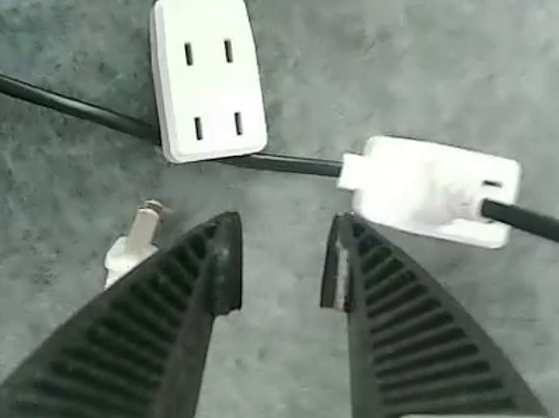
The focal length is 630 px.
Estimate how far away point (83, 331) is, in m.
0.09
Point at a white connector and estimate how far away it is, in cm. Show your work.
Position in the image: (209, 104)
Edges: (154, 72), (255, 59)
Size in pixels = √((255 - 154)² + (72 - 59)²) = 102 px
True size ≈ 3.0 cm
Depth = focal length × true size / size in pixels = 630 × 3.0 / 102 = 18.5 cm
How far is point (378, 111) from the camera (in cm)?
21.7
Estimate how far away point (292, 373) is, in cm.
21.4
